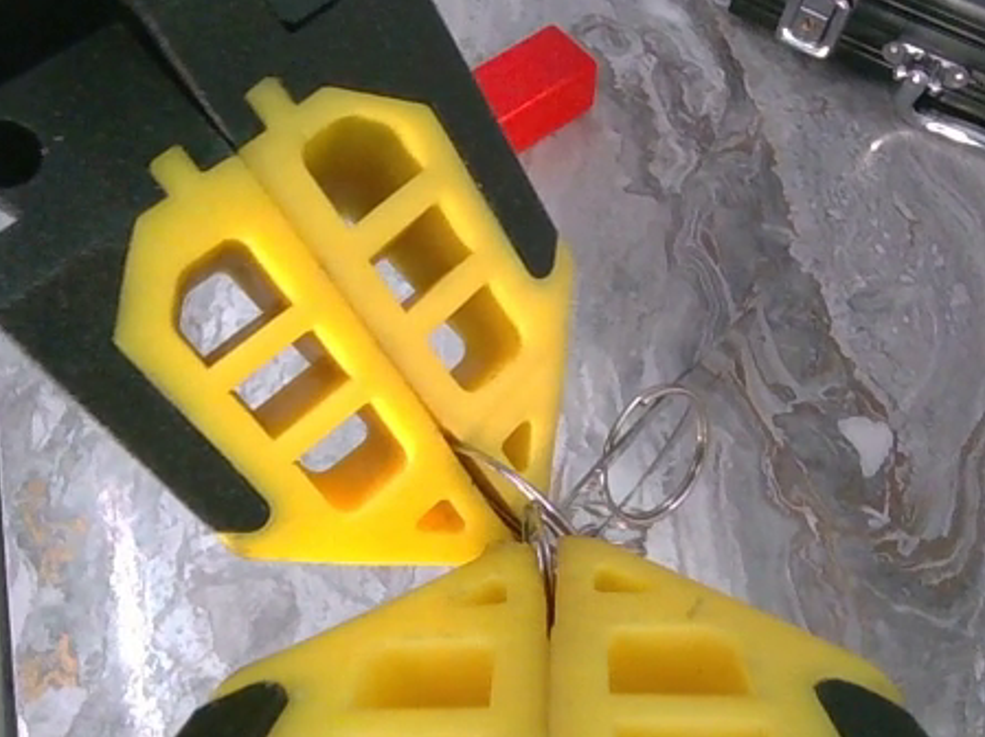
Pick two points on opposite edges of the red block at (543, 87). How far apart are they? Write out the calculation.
True span ≈ 3.7 cm
Edge pixels: (519, 45), (564, 123)
Apparent span = √((564 - 519)² + (123 - 45)²) = 90 px
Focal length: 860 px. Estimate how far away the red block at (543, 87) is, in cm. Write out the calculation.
Depth = focal length × true span / apparent span = 860 × 3.7 / 90 = 35.4 cm
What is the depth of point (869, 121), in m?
0.378
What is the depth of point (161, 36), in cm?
7.9
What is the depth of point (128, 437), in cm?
8.1
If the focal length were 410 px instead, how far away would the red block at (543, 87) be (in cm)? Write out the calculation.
Depth = focal length × true span / apparent span = 410 × 3.7 / 90 = 16.9 cm
